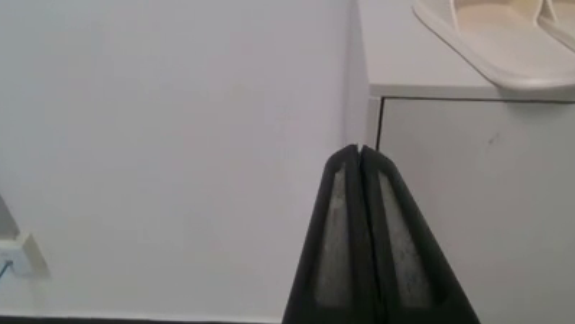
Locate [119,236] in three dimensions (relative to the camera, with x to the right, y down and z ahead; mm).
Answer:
(-200, 89, 571)

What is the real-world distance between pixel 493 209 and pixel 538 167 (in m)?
0.035

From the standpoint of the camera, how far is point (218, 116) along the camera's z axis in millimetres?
469

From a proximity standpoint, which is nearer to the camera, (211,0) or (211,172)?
(211,0)

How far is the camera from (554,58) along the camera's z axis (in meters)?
0.221

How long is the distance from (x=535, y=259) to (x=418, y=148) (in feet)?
0.423

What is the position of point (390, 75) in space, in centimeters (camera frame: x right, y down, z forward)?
(5.1, -4.2, 22.9)

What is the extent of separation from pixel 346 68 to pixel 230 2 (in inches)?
4.56

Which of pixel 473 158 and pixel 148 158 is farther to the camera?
pixel 148 158

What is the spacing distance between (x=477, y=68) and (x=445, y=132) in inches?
1.40

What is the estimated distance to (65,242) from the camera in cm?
58.0

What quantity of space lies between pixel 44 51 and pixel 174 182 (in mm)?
173

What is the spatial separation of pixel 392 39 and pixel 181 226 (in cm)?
37.0

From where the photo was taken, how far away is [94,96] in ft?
1.525

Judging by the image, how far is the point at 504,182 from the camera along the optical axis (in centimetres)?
25.6

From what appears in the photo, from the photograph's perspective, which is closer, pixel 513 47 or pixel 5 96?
pixel 513 47

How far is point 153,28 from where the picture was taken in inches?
16.72

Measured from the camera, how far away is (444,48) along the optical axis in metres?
0.258

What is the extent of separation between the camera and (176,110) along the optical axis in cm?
46.9

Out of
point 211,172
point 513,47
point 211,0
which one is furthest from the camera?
point 211,172

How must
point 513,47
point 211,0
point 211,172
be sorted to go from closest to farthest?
point 513,47 → point 211,0 → point 211,172

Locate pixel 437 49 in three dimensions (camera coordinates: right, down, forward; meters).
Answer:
(0.082, -0.062, 0.256)

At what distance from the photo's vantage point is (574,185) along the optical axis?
0.843 ft
